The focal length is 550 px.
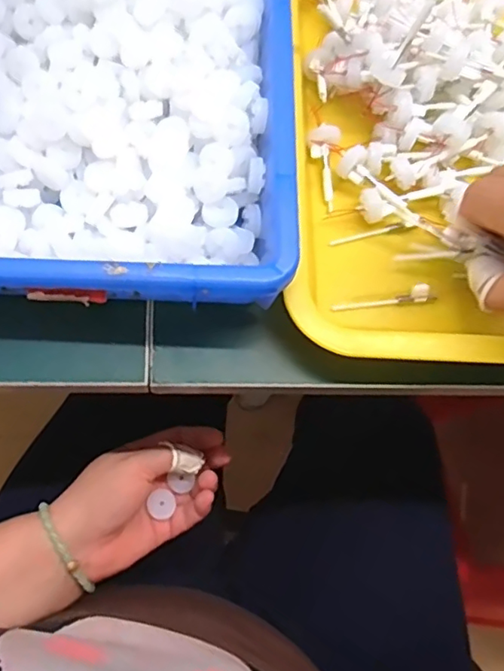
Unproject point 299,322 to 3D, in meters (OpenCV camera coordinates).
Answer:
(0.023, -0.008, 0.299)

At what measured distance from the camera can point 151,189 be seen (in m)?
0.305

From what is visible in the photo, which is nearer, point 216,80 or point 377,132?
point 216,80

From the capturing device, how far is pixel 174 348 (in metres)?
0.313

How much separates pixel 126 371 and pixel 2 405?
0.763m

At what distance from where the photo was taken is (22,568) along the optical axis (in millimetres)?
341

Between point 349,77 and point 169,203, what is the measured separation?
0.474ft

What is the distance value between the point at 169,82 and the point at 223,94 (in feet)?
0.110

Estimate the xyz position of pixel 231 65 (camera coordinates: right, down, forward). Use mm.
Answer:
(-14, -166, 327)

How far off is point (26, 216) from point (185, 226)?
9.2cm

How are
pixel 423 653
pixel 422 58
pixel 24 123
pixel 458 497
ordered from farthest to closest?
pixel 458 497, pixel 423 653, pixel 422 58, pixel 24 123

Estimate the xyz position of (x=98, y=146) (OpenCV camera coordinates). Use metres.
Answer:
(-0.090, -0.111, 0.305)

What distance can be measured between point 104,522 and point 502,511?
83.0cm

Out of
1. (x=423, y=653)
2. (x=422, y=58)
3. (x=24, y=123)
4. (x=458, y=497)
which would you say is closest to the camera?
(x=24, y=123)

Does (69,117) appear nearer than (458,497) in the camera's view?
Yes

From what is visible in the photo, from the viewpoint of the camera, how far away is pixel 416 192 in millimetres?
344

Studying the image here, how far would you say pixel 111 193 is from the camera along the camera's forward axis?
0.991 ft

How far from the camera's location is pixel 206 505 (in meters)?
0.399

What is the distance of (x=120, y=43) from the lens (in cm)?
31.9

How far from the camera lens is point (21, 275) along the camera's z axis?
25.7cm

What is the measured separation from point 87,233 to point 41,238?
2.6 cm

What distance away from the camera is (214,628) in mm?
396
